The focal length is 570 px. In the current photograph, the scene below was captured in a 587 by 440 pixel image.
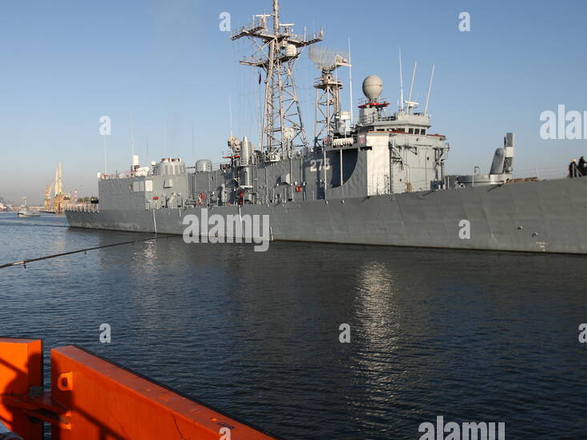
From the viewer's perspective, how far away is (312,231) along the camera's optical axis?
145 feet

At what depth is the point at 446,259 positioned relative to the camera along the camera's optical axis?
105ft

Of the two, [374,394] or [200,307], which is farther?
[200,307]

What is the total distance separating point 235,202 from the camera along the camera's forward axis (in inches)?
2193

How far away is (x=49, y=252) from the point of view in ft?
136

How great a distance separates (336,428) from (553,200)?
2640 centimetres

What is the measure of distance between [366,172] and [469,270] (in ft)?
51.8

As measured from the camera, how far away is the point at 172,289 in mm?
23909

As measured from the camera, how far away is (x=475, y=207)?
113ft

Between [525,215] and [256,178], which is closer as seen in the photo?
[525,215]

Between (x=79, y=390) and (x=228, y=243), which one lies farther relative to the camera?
(x=228, y=243)

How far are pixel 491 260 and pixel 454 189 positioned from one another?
5815 mm

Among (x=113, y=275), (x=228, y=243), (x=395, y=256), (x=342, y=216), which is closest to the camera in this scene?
(x=113, y=275)

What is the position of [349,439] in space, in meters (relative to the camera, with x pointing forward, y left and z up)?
(8.61, -0.85, -3.38)

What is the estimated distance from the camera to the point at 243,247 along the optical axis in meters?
45.1

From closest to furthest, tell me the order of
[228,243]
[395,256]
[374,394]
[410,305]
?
[374,394] → [410,305] → [395,256] → [228,243]

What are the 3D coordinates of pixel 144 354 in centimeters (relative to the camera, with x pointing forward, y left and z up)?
(1335, 366, -331)

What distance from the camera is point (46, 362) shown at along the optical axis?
12.7m

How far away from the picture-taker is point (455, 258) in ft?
105

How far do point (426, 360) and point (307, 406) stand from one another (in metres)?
3.99

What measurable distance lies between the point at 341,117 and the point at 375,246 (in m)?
11.3

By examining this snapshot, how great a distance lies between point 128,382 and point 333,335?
10.6m

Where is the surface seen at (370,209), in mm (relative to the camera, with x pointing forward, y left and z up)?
(39979, -5141, 642)
